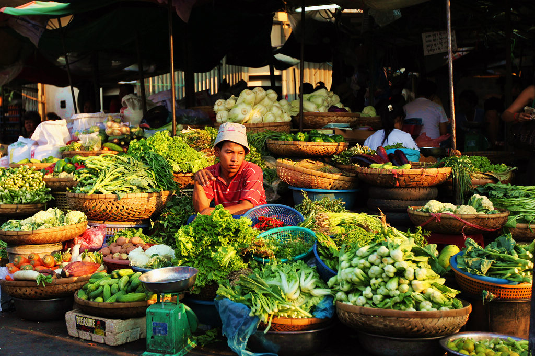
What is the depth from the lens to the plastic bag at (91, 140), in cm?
695.3
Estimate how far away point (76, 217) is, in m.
5.094
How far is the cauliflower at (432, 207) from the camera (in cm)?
417.6
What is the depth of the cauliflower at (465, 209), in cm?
409.0
